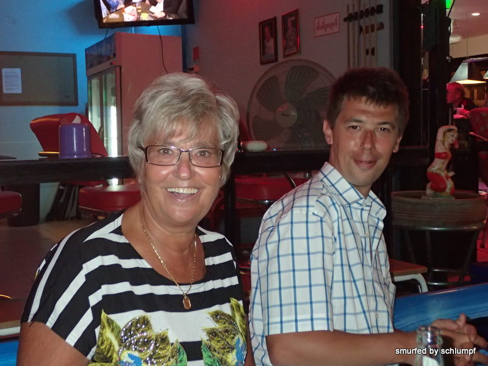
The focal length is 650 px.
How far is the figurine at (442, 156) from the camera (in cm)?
268.0
